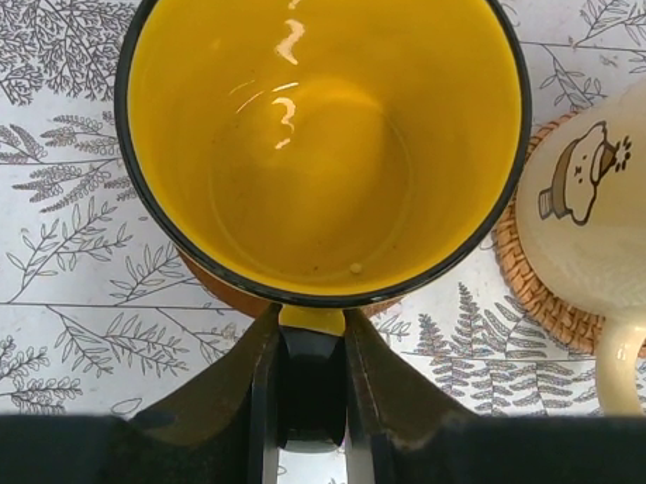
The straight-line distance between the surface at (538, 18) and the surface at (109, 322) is 205 millimetres.
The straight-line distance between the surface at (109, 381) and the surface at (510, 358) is 150 millimetres.
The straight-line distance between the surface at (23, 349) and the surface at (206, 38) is 135 millimetres.
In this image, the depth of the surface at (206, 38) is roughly 139 millimetres.
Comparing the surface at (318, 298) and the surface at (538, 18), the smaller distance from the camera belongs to the surface at (318, 298).
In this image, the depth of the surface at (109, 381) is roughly 199 millimetres.
